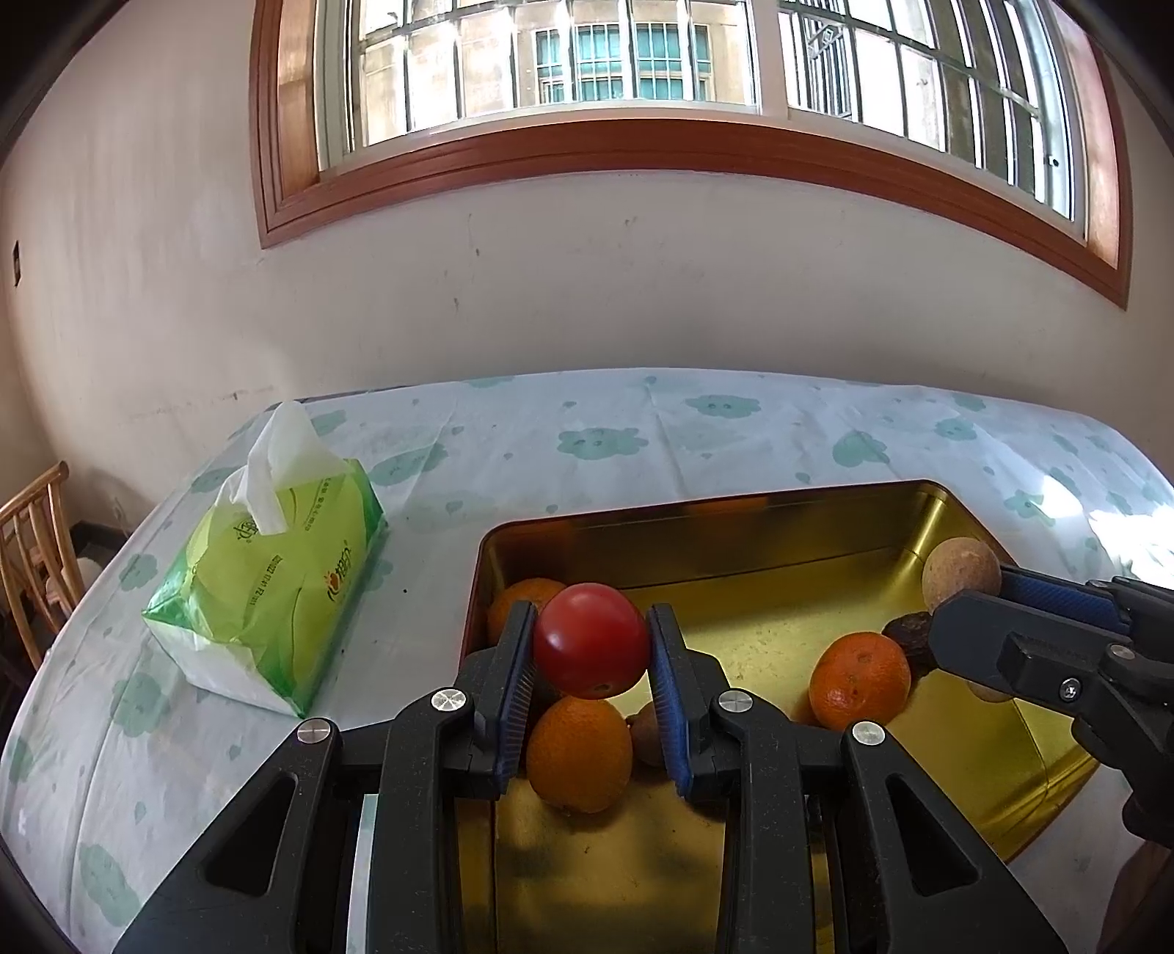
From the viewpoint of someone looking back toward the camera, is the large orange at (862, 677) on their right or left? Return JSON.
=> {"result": "left"}
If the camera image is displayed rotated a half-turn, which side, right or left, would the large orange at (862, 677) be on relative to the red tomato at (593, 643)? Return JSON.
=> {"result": "left"}
